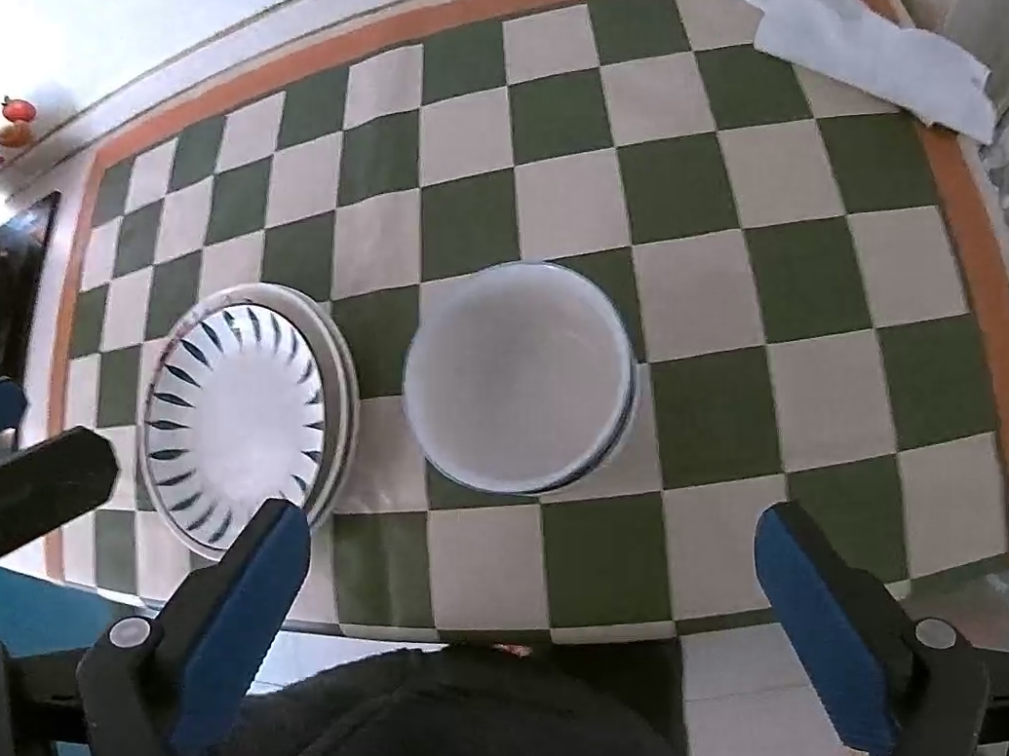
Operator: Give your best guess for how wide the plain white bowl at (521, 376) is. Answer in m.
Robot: Somewhere near 0.116 meters.
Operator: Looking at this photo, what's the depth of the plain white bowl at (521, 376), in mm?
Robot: It's roughly 300 millimeters from the lens.
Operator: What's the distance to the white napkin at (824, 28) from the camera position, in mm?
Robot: Roughly 371 millimeters from the viewpoint.
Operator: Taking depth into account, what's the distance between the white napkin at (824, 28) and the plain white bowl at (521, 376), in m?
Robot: 0.345 meters or so.
